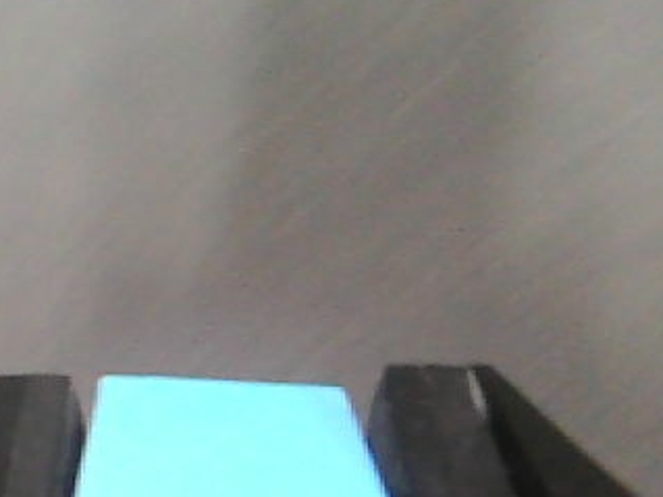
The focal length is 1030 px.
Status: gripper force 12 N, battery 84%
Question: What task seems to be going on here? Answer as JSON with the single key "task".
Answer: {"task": "gripping or picking up a light blue object"}

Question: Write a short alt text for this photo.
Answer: Bright blue object between dark gripper fingers

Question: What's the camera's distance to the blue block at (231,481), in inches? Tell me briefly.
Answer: Its depth is about 3.7 inches.

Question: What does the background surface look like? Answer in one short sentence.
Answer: It is a plain, blurry grey-brown surface with faint diagonal streaks.

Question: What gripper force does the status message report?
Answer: 12 N

